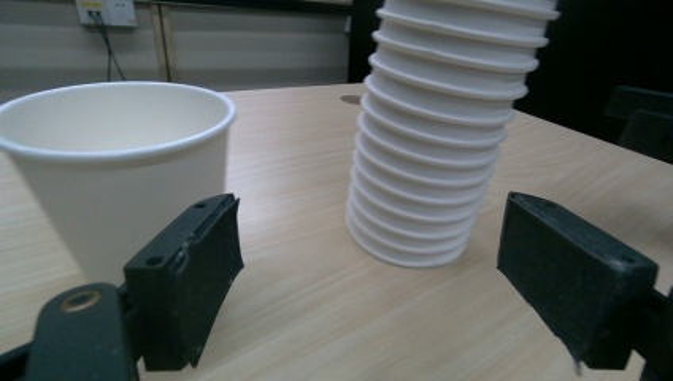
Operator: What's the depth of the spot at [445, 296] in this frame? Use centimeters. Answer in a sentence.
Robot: The depth of the spot at [445, 296] is 19.9 centimeters.
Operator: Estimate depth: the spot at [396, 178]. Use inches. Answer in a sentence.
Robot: Along the camera's viewing axis, the spot at [396, 178] is 7.6 inches out.
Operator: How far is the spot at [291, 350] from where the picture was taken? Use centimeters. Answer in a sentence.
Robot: The estimated depth of the spot at [291, 350] from the camera is 15.8 centimeters.
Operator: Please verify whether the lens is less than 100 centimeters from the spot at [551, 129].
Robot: yes
